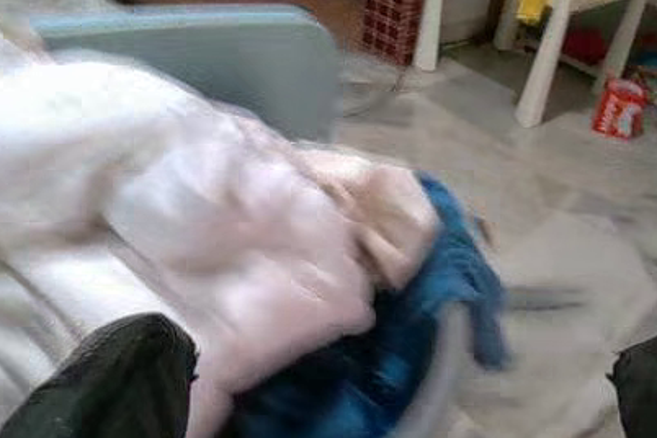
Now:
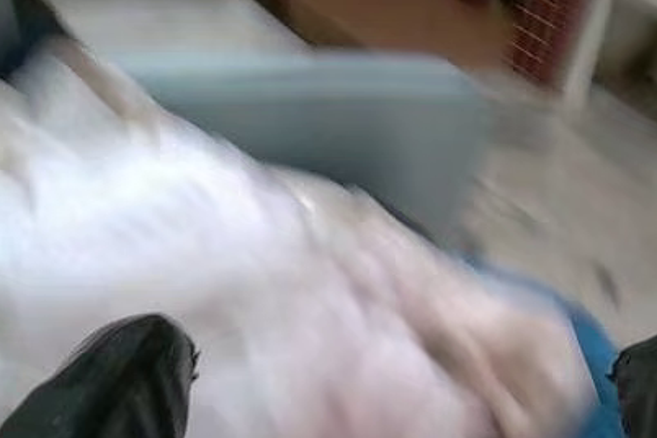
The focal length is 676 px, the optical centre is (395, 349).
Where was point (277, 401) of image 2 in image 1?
[194, 195]
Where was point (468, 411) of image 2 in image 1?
[341, 226]
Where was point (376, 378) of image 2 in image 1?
[265, 186]
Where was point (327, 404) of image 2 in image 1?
[231, 199]
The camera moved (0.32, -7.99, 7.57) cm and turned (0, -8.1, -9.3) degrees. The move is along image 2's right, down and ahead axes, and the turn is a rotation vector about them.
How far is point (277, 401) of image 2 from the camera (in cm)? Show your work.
In image 1: (194, 195)
Lens distortion: small
With the camera's turn undone = (194, 195) rotated by (0, 8.1, 9.3) degrees = (320, 177)
Disparity in y = 177 - 401 = -224 px
Pixels from centre = 177 - 349 = -172 px
Depth = (focal length * move down - pixels from centre * move ahead) / disparity = (676 * (-7.99) - (-172) * 7.57) / (-224) = (-5401.24 - (-1302.04)) / (-224) = -4099.2 / (-224) = 18.3 cm
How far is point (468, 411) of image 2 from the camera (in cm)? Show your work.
In image 1: (341, 226)
Lens distortion: small
With the camera's turn undone = (341, 226) rotated by (0, 8.1, 9.3) degrees = (457, 227)
Disparity in y = 227 - 411 = -184 px
Pixels from centre = 227 - 349 = -122 px
Depth = (focal length * move down - pixels from centre * move ahead) / disparity = (676 * (-7.99) - (-122) * 7.57) / (-184) = (-5401.24 - (-923.54)) / (-184) = -4477.7 / (-184) = 24.3 cm
